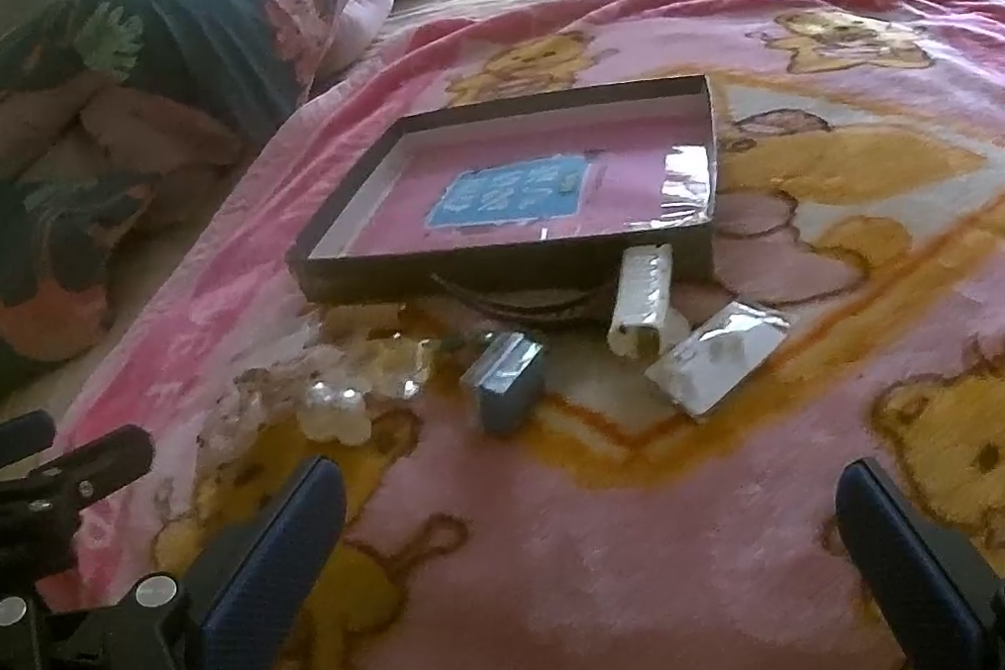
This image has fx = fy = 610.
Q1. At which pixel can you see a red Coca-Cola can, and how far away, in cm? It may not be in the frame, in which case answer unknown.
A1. unknown

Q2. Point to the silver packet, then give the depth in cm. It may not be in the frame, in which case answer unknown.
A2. (x=721, y=358), 28.9 cm

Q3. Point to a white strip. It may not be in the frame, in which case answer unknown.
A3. (x=642, y=299)

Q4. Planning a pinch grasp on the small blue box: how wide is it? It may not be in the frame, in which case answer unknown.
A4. 4.8 cm

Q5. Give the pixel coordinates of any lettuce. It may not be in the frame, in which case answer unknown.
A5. unknown

